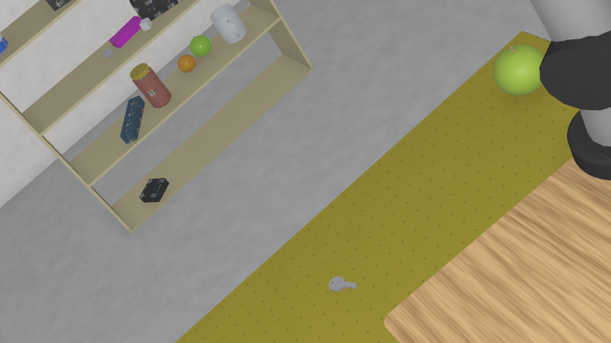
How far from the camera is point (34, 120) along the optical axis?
102.30 inches

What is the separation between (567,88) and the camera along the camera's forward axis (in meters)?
0.884

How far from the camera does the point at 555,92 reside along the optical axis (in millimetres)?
898

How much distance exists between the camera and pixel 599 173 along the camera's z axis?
955mm

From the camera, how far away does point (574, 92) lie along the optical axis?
883 mm

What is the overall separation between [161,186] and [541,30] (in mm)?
1372

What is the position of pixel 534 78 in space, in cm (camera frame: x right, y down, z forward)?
(30.0, -12.3, 107.9)

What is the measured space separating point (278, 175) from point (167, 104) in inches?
18.13

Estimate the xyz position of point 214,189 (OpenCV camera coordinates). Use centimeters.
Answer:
(-30.8, 6.3, 278.4)

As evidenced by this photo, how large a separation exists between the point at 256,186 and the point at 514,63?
5.516 feet

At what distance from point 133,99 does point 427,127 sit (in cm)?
184.8

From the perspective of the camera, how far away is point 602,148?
951 millimetres

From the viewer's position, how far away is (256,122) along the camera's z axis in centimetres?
293.3

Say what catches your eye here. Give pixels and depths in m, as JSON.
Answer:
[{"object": "key", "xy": [340, 284], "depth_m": 1.039}]

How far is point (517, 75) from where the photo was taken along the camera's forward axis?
1.078m
